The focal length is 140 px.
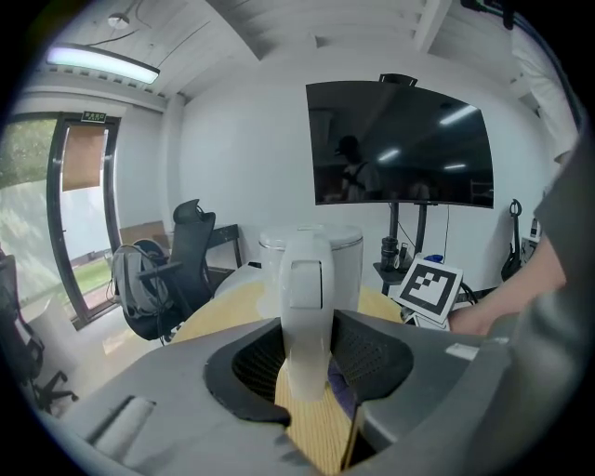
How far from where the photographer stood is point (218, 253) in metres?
1.487

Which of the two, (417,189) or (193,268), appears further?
(193,268)

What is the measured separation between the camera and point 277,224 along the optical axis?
1.258 m

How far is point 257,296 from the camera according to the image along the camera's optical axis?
42.0cm

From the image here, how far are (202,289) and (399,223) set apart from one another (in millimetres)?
1544

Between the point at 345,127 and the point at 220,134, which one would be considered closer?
the point at 345,127

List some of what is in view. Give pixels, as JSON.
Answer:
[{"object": "handle", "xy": [304, 316]}]

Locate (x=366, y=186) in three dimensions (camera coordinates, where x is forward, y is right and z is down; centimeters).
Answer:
(62.8, 32.7, -25.9)

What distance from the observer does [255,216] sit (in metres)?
1.293

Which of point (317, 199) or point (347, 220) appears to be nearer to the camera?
point (317, 199)

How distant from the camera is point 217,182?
1314 mm

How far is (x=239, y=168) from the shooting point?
4.000 feet

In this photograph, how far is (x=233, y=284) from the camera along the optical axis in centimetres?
93.1

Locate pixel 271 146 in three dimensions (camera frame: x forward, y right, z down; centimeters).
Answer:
(110.3, -25.8, -82.5)

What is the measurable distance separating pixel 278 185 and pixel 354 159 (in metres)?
0.732

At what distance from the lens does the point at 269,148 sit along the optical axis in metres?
1.110

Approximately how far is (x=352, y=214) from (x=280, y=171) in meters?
0.711

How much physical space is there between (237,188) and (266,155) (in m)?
0.422
